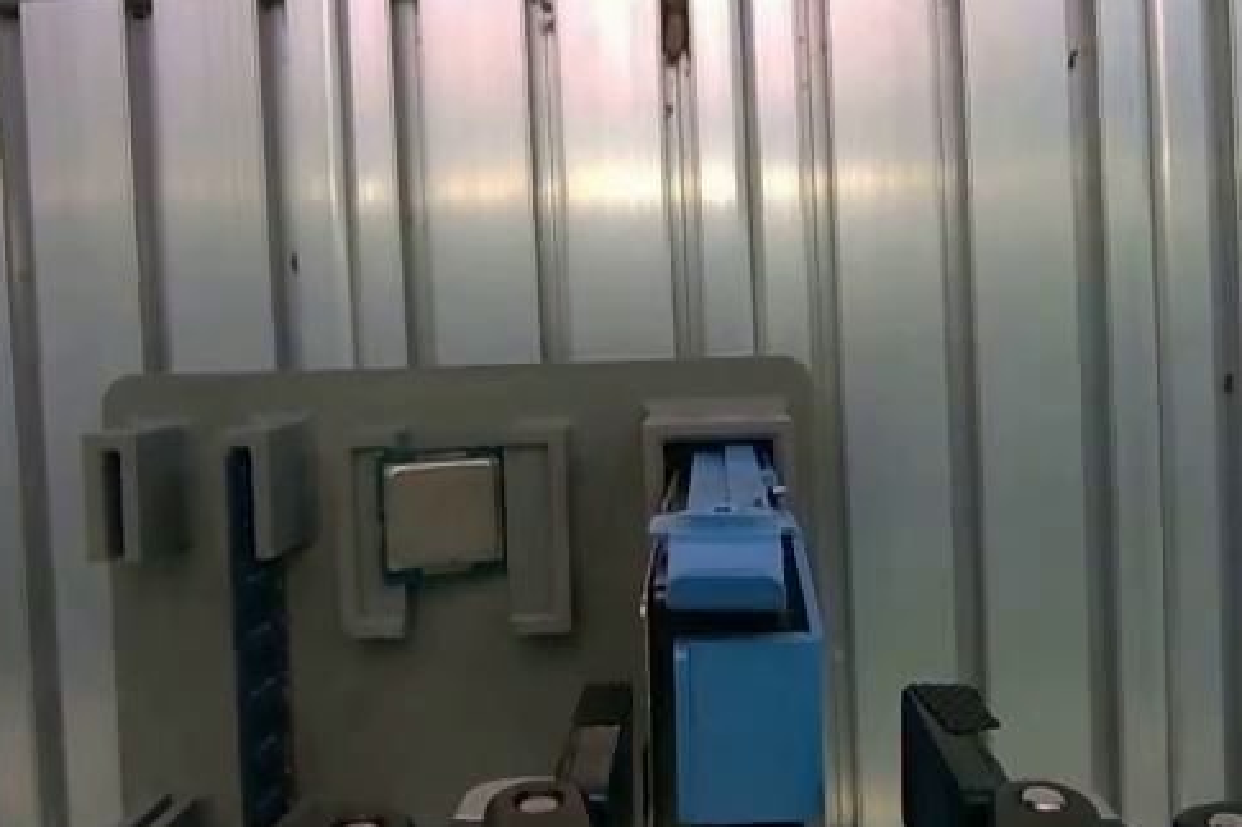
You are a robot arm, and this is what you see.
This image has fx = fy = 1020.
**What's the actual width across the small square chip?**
32 mm

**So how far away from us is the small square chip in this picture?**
285 mm

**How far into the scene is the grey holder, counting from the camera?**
293 mm

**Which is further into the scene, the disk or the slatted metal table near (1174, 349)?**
The slatted metal table

